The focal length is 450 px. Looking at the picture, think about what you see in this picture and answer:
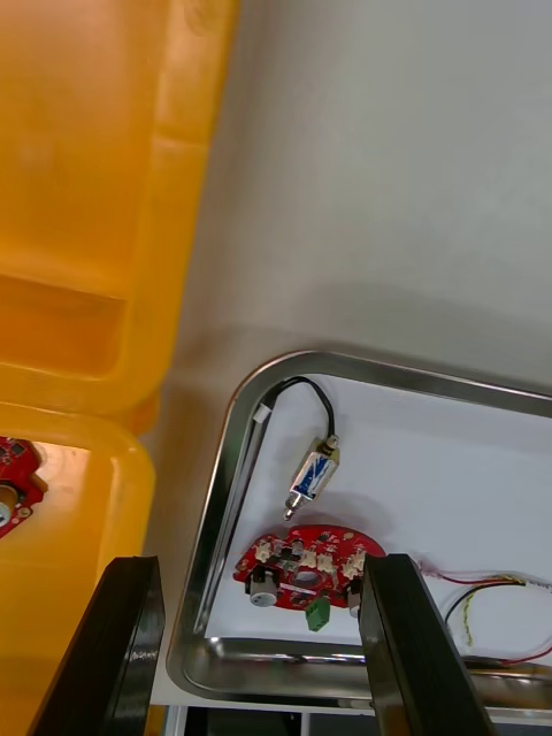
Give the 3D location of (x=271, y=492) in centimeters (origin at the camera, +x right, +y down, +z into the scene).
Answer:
(0.4, 7.8, 25.9)

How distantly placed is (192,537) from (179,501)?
0.093 feet

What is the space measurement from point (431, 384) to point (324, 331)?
0.183ft

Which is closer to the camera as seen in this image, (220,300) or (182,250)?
(182,250)

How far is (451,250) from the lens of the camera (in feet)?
0.69

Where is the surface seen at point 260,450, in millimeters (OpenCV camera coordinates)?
(-2, 51, 246)

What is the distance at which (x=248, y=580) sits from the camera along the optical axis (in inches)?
10.85

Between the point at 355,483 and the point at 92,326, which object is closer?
the point at 92,326

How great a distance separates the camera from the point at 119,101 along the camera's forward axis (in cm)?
17.4

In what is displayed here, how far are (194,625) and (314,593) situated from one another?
0.257ft

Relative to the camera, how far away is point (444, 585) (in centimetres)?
30.7

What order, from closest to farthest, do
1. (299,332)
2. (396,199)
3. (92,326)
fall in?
(92,326), (396,199), (299,332)

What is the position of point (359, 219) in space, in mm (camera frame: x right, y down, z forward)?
(42, -62, 202)

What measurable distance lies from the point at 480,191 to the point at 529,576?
26.7 cm

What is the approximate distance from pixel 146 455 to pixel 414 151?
0.17 m

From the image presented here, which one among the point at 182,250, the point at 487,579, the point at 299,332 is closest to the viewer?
the point at 182,250

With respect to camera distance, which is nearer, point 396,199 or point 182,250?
point 182,250

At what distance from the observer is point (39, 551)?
26.3cm

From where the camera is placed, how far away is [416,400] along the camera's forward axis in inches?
9.54

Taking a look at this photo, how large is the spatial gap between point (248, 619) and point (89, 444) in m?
0.21

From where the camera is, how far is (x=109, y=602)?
8.8 cm

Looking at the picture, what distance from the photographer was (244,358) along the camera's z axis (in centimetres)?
22.6

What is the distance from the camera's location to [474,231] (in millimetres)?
209
